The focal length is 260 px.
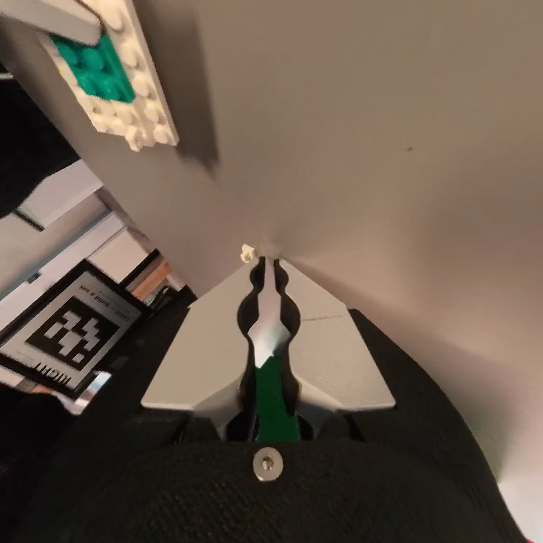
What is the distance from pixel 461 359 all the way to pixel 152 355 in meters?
0.139

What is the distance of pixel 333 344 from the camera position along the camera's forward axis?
81mm

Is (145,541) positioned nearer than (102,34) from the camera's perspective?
Yes

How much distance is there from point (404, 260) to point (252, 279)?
6.2cm

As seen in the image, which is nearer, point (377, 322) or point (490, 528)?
point (490, 528)

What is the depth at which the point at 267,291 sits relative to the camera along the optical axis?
0.201 metres

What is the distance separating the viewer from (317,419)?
6.9 centimetres

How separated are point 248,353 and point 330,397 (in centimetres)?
2.6

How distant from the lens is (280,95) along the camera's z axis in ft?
0.265

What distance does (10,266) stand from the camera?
2.896m

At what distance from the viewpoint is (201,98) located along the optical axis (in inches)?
3.89

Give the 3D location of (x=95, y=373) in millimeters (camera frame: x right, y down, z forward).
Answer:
(-530, 312, 771)

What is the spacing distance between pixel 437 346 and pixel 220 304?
11.0 cm

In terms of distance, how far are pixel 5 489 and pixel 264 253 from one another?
185 millimetres

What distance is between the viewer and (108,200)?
3115mm

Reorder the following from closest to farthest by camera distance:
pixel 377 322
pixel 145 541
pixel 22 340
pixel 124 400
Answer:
pixel 145 541, pixel 124 400, pixel 377 322, pixel 22 340

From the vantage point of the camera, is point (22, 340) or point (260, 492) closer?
point (260, 492)

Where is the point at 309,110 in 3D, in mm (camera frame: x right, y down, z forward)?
(11, -47, 79)

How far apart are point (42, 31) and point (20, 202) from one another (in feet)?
0.931

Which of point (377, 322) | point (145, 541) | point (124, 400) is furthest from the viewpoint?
point (377, 322)

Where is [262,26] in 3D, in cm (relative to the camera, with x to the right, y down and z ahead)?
(-0.2, -6.2, 7.0)

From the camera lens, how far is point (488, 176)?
6.5cm

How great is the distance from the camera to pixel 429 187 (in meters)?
0.075
